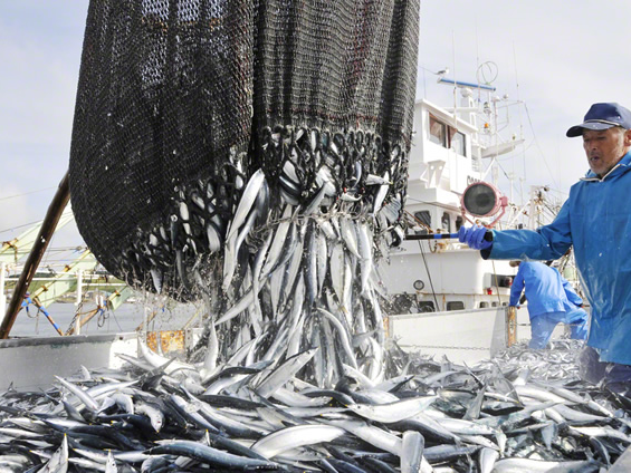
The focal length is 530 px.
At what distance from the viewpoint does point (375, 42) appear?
2.96 m

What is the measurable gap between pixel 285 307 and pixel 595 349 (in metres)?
1.97

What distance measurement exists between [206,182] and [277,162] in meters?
0.37

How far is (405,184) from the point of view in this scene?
3.42m

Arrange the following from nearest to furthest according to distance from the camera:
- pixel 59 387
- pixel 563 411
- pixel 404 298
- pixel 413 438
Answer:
pixel 413 438
pixel 563 411
pixel 59 387
pixel 404 298

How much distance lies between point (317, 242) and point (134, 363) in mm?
1299

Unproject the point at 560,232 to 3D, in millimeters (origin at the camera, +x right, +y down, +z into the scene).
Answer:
(1646, -26, 3498)

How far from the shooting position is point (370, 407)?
2.08 meters

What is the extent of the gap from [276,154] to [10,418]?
1.72 meters

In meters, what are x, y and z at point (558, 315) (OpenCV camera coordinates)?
(3.05, 0.99, 6.52)

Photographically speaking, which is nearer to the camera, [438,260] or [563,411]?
[563,411]

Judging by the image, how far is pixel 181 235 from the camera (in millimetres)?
2713

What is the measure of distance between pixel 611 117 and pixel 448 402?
1.94m

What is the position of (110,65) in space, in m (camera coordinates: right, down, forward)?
(-1.10, -0.92, 2.84)

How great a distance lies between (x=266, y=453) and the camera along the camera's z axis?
192 cm

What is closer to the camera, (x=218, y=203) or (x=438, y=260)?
(x=218, y=203)

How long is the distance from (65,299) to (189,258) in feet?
49.9

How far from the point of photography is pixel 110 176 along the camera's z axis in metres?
2.81

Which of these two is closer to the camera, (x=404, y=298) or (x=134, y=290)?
(x=134, y=290)

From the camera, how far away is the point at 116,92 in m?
2.76

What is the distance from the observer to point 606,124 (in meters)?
3.05

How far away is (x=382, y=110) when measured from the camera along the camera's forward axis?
10.3 ft

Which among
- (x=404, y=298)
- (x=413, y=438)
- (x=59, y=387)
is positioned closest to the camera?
(x=413, y=438)
